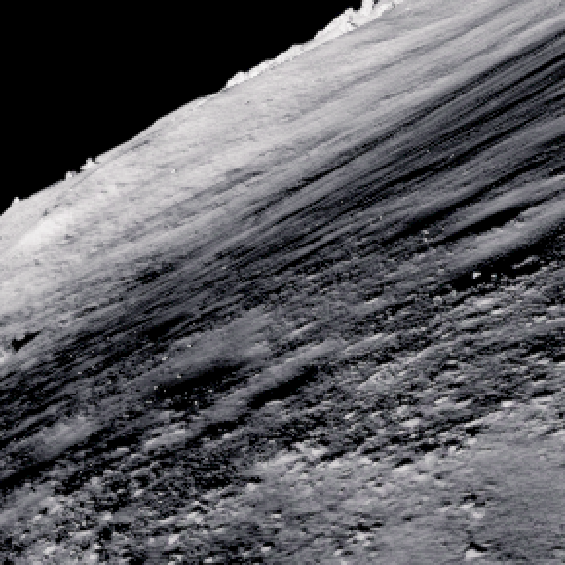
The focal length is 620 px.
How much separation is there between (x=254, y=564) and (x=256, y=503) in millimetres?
392

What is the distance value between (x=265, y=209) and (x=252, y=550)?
2714cm

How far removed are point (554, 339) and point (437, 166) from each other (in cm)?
650

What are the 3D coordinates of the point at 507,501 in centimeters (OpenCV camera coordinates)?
(61, 60, 171)

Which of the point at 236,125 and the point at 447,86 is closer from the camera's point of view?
the point at 447,86

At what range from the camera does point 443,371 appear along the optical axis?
267 cm

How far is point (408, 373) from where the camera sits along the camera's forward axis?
2.83 m

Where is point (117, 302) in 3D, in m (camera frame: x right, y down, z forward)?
(-6.71, 0.88, 24.68)

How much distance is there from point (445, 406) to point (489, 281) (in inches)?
47.5

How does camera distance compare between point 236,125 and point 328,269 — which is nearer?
point 328,269

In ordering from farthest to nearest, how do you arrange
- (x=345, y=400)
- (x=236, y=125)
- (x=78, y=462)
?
(x=236, y=125), (x=78, y=462), (x=345, y=400)

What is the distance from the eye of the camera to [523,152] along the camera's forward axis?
20.3ft

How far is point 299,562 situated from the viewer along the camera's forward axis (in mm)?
1904

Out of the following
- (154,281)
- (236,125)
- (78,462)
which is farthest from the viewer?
(236,125)

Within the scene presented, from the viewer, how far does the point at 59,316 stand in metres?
33.7

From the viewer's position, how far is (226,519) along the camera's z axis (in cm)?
240

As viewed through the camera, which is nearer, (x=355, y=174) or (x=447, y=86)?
(x=355, y=174)

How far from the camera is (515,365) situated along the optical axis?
2404 mm

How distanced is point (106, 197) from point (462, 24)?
135 ft

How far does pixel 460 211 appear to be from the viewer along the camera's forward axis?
5295mm

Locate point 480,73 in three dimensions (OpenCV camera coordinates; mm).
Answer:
(10733, -11385, 36959)

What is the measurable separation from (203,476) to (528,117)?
689cm

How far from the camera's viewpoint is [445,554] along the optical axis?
64.2 inches
